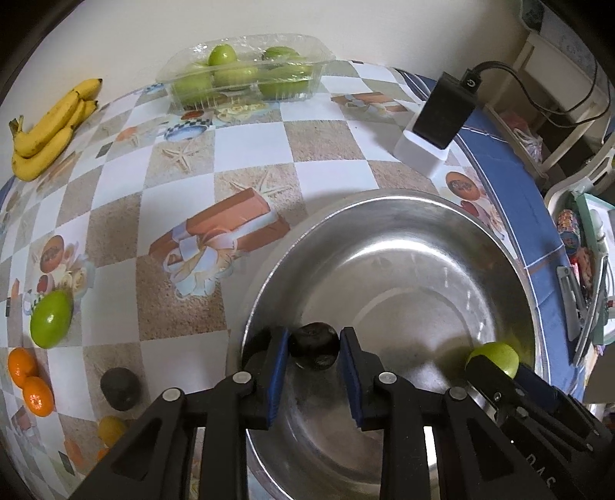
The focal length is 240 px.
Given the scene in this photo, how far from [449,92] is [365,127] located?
10.1 centimetres

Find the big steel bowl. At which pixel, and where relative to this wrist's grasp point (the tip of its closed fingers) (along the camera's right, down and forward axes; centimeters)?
(403, 216), offset (6.3, -7.2, 1.9)

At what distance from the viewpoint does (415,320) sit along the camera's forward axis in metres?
0.149

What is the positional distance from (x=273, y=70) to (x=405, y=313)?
9.54 inches

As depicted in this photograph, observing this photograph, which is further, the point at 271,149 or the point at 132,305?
the point at 271,149

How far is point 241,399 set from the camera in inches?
2.65

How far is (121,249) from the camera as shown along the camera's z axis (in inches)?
5.38

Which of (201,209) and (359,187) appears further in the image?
(359,187)

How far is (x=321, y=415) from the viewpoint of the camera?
122 mm

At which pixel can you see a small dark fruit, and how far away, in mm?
[314, 346], 116 mm

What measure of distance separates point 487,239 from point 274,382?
17.9 cm

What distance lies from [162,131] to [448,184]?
0.983 ft

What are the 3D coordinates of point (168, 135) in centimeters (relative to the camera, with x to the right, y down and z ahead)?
(-14.2, -13.4, 17.4)

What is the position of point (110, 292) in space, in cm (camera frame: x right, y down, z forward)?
(-14.8, 1.6, 12.6)

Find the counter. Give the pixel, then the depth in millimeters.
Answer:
[330, 146], 190 millimeters

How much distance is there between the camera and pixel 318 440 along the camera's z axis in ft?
0.381

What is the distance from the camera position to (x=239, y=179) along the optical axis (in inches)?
6.54

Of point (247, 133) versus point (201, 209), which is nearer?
point (201, 209)

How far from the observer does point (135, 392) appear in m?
0.101

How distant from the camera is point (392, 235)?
0.513 ft
